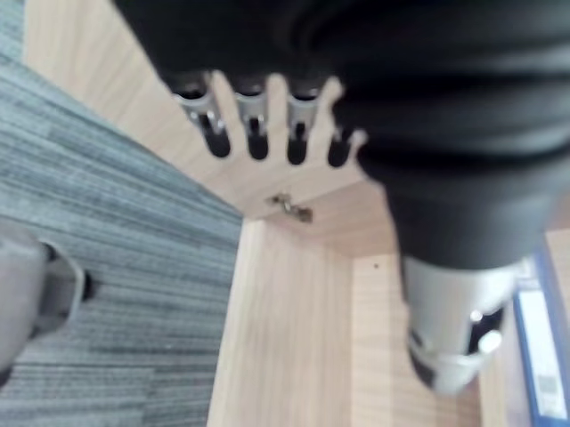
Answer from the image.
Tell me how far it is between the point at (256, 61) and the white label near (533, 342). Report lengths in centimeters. 44.3 cm
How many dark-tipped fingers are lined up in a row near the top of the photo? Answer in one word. Four
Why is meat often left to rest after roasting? Resting helps the meat hold on to its juices when it is cut.
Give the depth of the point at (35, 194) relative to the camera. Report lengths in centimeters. 39.9 cm
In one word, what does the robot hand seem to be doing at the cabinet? Reaching
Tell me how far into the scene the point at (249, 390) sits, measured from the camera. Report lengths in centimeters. 50.8 cm
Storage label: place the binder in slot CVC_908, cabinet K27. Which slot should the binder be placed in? Slot CVC_908
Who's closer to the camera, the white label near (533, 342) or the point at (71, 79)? the white label near (533, 342)
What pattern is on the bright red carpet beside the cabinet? The carpet isn't red; it is grey with a streaky pattern.
